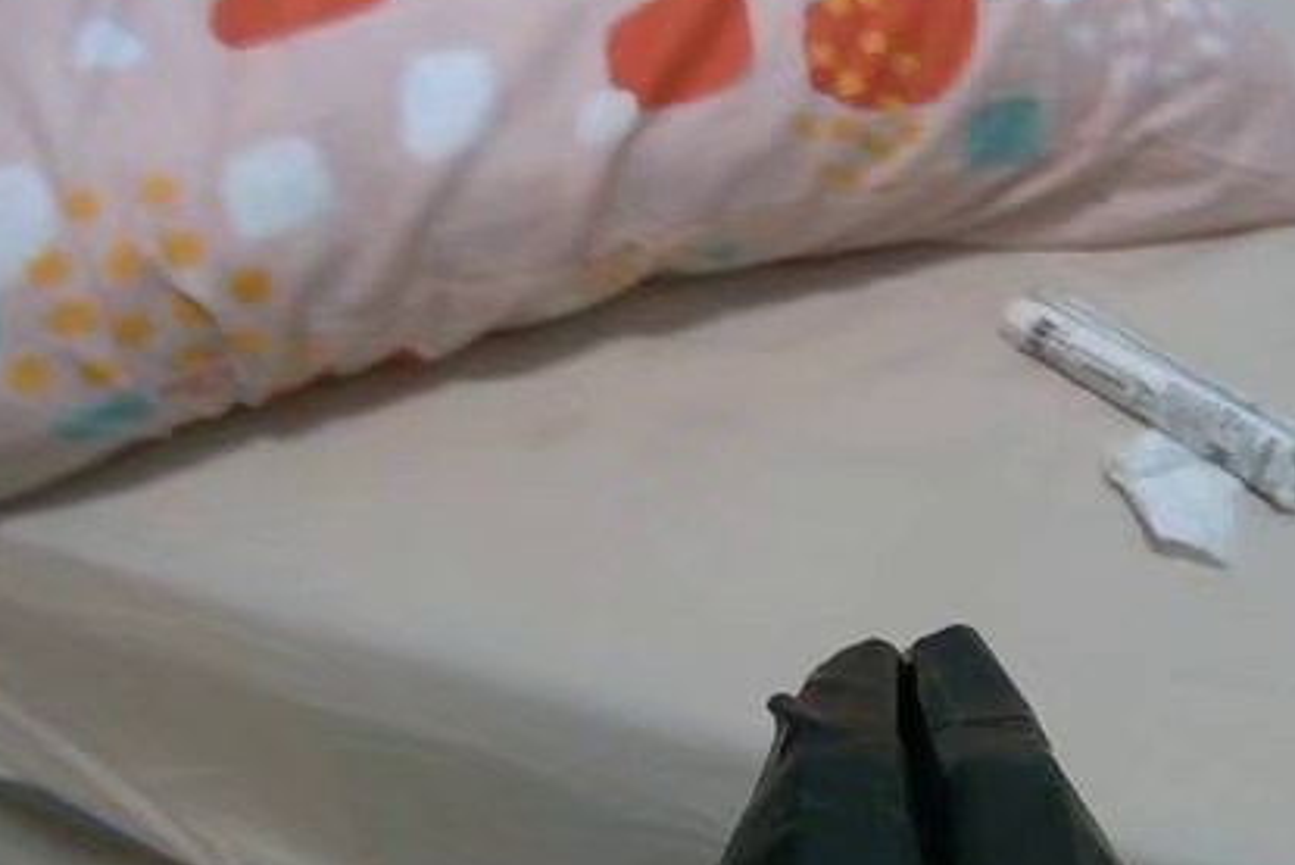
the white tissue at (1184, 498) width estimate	5.4 cm
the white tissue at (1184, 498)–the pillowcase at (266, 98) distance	38.0 cm
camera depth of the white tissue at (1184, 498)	48.4 cm
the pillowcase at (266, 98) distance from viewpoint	48.2 cm
